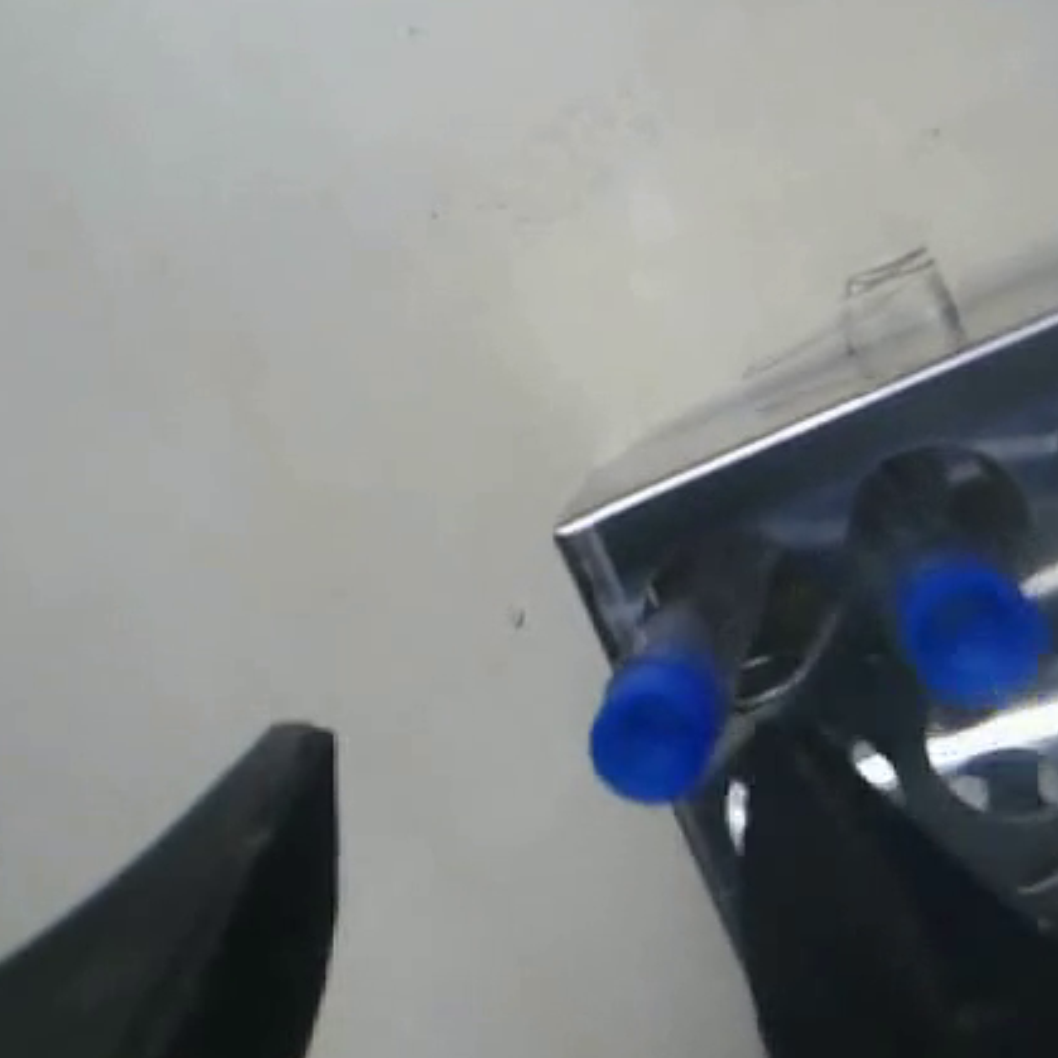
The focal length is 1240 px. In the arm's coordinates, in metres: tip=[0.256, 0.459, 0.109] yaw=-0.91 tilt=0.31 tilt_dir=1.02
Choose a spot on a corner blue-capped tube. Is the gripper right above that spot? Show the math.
Corner blue-capped tube: at (655, 723)
Where the gripper would land: (605, 613)
Gap right in the image ≈ 0.010 m
Gap up in the image ≈ 0.011 m (measured parallel to the ground, though from here the point appears below the landing spot)
Image right, in the arm's axes = (cos(yaw), sin(yaw)) = (cos(-0.91), sin(-0.91)) = (0.614, -0.790)
Image up, in the arm's axes = (-sin(yaw), cos(yaw)) = (0.790, 0.614)
Move = gap right · image right + gap up · image up = 0.010 · (0.614, -0.790) + 0.011 · (0.790, 0.614) = (0.015, -0.001) m
New position = tip + move = (0.256, 0.459) + (0.015, -0.001) = (0.271, 0.458) m
Distance to move = √(0.015² + (-0.001)²) = 0.015 m
Lined up (within 0.02 m)? 0.015 < 0.02, so yes
